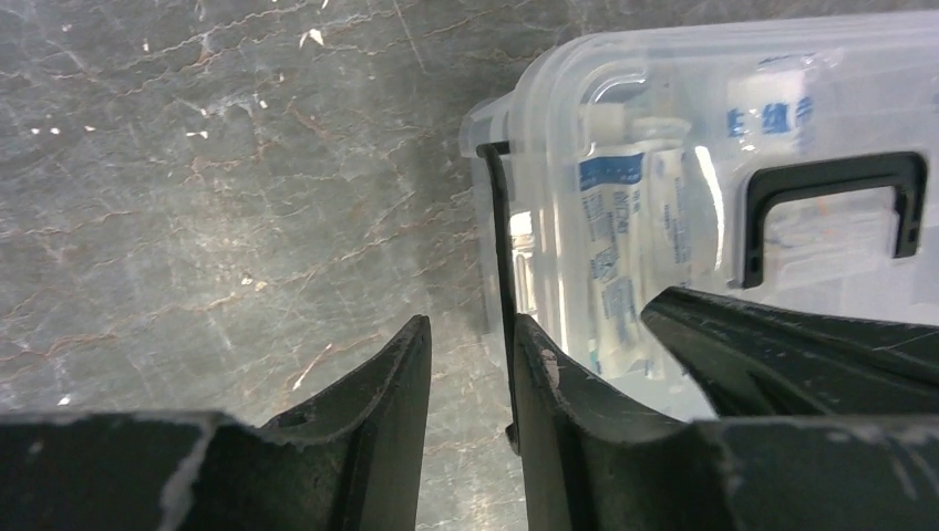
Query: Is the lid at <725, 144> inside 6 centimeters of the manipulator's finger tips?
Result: No.
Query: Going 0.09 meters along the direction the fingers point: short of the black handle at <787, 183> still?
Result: No.
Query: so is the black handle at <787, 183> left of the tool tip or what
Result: No.
